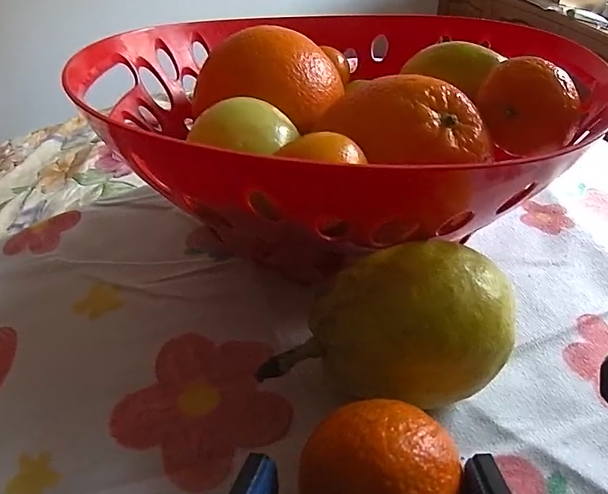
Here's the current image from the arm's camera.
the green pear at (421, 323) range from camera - 0.12 metres.
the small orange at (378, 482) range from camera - 0.09 metres.
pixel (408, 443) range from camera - 0.10 metres.
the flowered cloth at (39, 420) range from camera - 0.15 metres.
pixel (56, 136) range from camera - 1.02 metres.
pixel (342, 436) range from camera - 0.10 metres.
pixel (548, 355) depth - 0.17 metres.
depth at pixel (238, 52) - 0.21 metres.
